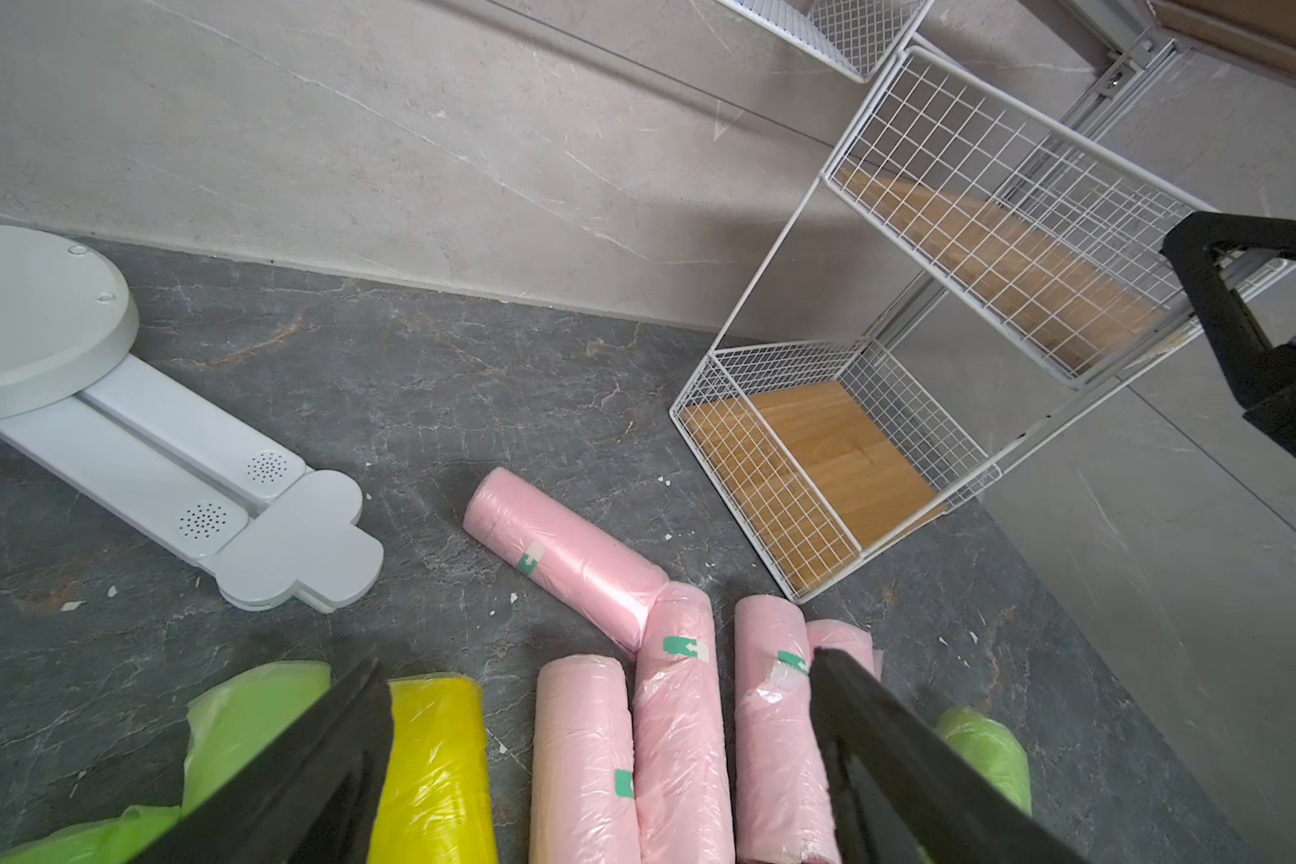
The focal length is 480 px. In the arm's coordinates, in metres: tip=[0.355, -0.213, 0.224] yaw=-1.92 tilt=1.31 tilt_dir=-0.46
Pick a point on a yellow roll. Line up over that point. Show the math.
Yellow roll: pixel (434, 826)
Where the gripper would land: (462, 830)
Gap right in the image ≈ -0.011 m
Gap up in the image ≈ 0.000 m
Image right, in the arm's axes = (cos(yaw), sin(yaw)) = (cos(-1.92), sin(-1.92)) = (-0.342, -0.940)
Image up, in the arm's axes = (-sin(yaw), cos(yaw)) = (0.940, -0.342)
Move = gap right × image right + gap up × image up = -0.011 × (-0.342, -0.940) + 0.000 × (0.940, -0.342) = (0.004, 0.010) m
Target = tip + move = (0.355, -0.213) + (0.004, 0.010) = (0.359, -0.203) m
Length of the move = √(0.004² + 0.010²) = 0.011 m
Already lined up (within 0.02 m)? 0.011 < 0.02, so yes
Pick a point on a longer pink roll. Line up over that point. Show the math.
Longer pink roll: pixel (559, 550)
Where the gripper would land: (462, 830)
Gap right in the image ≈ 0.033 m
Gap up in the image ≈ 0.129 m
Image right, in the arm's axes = (cos(yaw), sin(yaw)) = (cos(-1.92), sin(-1.92)) = (-0.342, -0.940)
Image up, in the arm's axes = (-sin(yaw), cos(yaw)) = (0.940, -0.342)
Move = gap right × image right + gap up × image up = 0.033 × (-0.342, -0.940) + 0.129 × (0.940, -0.342) = (0.110, -0.075) m
Target = tip + move = (0.355, -0.213) + (0.110, -0.075) = (0.465, -0.288) m
Length of the move = √(0.110² + (-0.075)²) = 0.133 m
Already lined up (within 0.02 m)? 0.133 ≥ 0.02, so no
